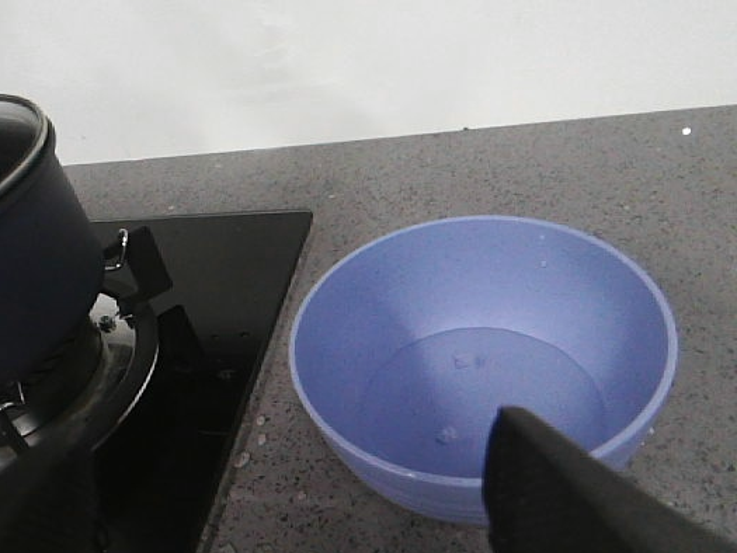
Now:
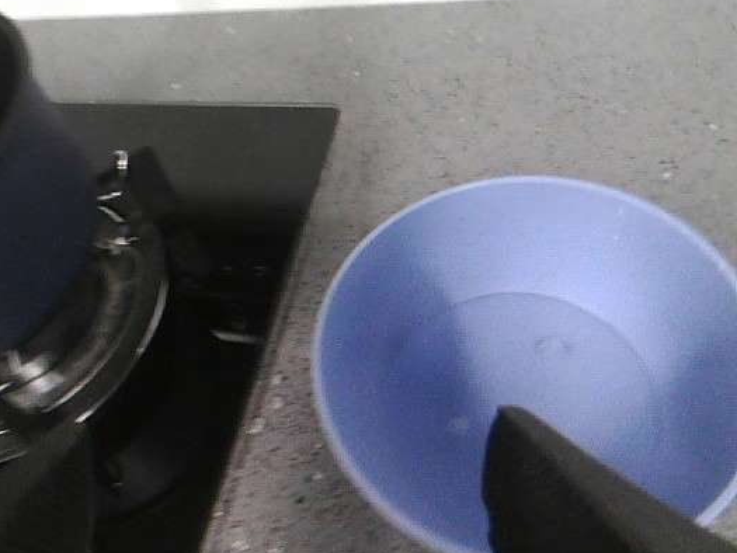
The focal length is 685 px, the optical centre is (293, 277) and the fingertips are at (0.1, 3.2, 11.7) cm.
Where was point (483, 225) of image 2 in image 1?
[433, 264]
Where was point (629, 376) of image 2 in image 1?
[574, 385]
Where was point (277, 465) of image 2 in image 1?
[261, 490]
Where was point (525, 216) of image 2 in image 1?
[468, 253]
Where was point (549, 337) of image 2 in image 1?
[503, 361]
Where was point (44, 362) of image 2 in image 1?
[42, 413]
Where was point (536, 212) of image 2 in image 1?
[476, 248]
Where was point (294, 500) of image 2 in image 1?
[278, 519]
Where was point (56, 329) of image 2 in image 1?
[56, 381]
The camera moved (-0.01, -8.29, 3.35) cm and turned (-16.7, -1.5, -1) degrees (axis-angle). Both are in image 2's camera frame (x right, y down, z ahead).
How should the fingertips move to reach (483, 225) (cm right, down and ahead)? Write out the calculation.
Match in image 1: (433, 264)
Lens distortion: small
Without the rotation = (433, 264) rotated by (16.7, 1.5, 1) degrees = (461, 59)
Parallax in y = 59 - 225 = -166 px
Pixels from centre = 59 - 277 = -218 px
Depth = (focal length · move down - pixels from centre · move ahead) / parallax = (685 · (-8.29) - (-218) · 3.35) / (-166) = (-5678.65 - (-730.3)) / (-166) = -4948.35 / (-166) = 29.8 cm
Right of the camera = (x - centre x) · depth / focal length = (483 - 293) · 29.8 / 685 = 8.3 cm
Down from the camera = (y - centre y) · depth / focal length = (225 - 277) · 29.8 / 685 = -2.3 cm
Offset = (right, down, depth) - fingertips = (8.3, -2.3, 29.8) - (0.1, 3.2, 11.7) = (8.2, -5.5, 18.1) cm
Between the fingers? no
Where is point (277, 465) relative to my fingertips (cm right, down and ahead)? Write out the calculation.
Match in image 1: (261, 490)
Lens distortion: small
Without the rotation = (261, 490) rotated by (16.7, 1.5, 1) degrees = (278, 283)
Parallax in y = 283 - 465 = -182 px
Pixels from centre = 283 - 277 = 6 px
Depth = (focal length · move down - pixels from centre · move ahead) / parallax = (685 · (-8.29) - 6 · 3.35) / (-182) = (-5678.65 - 20.1) / (-182) = -5698.75 / (-182) = 31.3 cm
Right of the camera = (x - centre x) · depth / focal length = (277 - 293) · 31.3 / 685 = -0.7 cm
Down from the camera = (y - centre y) · depth / focal length = (465 - 277) · 31.3 / 685 = 8.6 cm
Offset = (right, down, depth) - fingertips = (-0.7, 8.6, 31.3) - (0.1, 3.2, 11.7) = (-0.8, 5.4, 19.6) cm
Between the fingers? no
